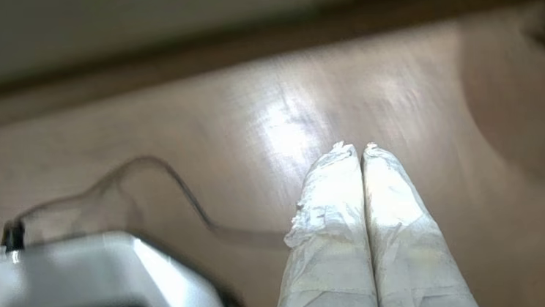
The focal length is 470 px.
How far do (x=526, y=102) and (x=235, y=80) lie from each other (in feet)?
1.932

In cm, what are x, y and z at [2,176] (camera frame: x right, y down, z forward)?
(-51.2, 4.6, 95.5)

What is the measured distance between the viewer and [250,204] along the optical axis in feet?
3.054

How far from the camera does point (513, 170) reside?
35.82 inches

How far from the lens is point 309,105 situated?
95.3 cm

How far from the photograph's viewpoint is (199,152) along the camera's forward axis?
951 mm

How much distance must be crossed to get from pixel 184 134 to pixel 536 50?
0.732 metres

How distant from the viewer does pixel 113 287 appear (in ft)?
2.177

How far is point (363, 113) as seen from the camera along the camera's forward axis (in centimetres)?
94.7

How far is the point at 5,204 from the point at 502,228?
3.165 feet

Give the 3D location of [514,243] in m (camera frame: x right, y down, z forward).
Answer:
(0.481, 0.178, 0.888)

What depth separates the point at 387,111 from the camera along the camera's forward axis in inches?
37.19

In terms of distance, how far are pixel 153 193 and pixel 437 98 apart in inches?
23.34

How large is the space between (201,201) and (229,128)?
15.2 centimetres

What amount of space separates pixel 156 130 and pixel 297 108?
27.8cm

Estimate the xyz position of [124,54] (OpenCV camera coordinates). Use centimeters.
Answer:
(-28.1, -18.8, 96.1)

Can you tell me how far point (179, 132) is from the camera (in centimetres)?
95.7

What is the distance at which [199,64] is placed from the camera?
38.33 inches
